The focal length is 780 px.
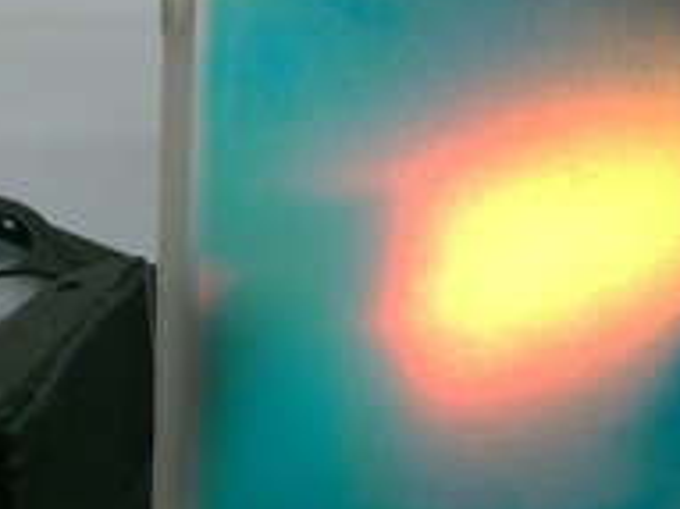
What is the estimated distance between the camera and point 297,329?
8.7 cm

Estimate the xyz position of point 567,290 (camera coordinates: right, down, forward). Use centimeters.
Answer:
(2.6, 0.4, 8.5)

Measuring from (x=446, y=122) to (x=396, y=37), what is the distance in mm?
12

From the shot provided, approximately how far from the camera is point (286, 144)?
0.306ft

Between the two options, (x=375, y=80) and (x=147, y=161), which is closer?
(x=375, y=80)

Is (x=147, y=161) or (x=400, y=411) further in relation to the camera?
(x=147, y=161)

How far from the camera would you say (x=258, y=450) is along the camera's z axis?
8.5cm

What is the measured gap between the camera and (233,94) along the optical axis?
100 millimetres

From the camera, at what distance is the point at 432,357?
0.085 meters

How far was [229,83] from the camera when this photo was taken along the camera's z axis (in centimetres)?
10.2

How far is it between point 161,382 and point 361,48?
0.150 ft

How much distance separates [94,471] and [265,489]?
0.018 metres

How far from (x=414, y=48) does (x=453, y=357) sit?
0.035 meters

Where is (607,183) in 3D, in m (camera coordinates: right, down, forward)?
(0.030, -0.008, 0.086)

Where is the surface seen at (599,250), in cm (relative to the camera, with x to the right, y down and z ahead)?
(2.9, 0.0, 8.5)

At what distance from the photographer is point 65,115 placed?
0.777 feet

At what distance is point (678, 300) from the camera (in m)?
0.084

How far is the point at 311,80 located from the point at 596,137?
3.4 centimetres

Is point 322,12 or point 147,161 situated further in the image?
point 147,161

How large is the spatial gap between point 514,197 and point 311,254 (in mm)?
24

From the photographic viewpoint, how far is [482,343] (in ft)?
0.279
